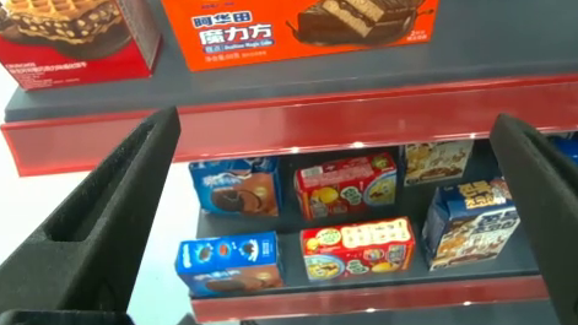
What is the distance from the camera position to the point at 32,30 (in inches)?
7.97

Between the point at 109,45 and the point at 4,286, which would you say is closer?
the point at 4,286

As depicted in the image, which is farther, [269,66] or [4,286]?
[269,66]

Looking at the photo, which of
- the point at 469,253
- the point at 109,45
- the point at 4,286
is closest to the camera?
the point at 4,286

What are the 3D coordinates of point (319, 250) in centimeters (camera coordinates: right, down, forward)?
(3.6, 10.0, 45.8)

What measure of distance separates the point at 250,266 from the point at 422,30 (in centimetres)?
32.2

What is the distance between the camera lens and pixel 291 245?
532mm

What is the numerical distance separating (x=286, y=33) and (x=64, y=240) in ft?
0.568

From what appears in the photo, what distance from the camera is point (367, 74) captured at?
0.722 ft

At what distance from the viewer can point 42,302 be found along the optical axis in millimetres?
69

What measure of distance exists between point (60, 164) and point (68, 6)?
3.68 inches

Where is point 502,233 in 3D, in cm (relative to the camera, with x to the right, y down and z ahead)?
(24.7, 8.2, 45.5)

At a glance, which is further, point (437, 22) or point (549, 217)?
point (437, 22)

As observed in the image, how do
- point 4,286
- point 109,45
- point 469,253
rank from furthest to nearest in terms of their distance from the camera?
point 469,253, point 109,45, point 4,286

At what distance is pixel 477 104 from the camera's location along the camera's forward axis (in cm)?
21.7

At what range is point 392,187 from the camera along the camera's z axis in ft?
1.703

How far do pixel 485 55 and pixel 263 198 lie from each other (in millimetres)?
365

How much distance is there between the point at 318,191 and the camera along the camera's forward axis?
513 mm

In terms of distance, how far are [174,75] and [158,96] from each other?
0.74 inches

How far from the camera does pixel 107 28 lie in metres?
0.206

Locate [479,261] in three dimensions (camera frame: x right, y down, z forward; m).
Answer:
(0.243, 0.126, 0.504)

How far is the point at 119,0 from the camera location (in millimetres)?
198

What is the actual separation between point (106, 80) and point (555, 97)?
0.829 feet
